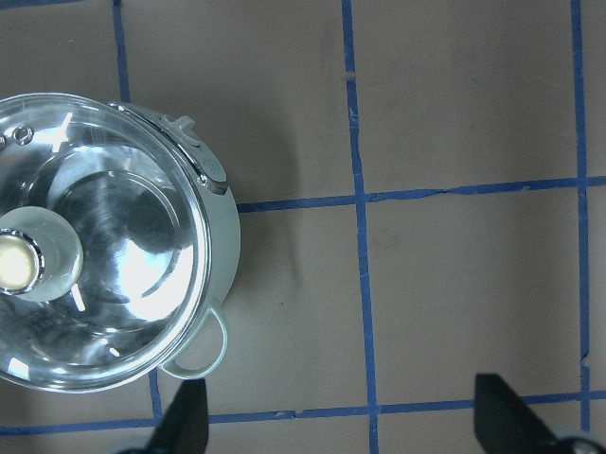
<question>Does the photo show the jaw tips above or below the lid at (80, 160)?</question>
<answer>Below</answer>
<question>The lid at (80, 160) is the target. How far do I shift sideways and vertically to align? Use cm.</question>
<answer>Left 21.5 cm; up 9.6 cm</answer>
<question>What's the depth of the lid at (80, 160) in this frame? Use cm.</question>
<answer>Approximately 39.3 cm</answer>
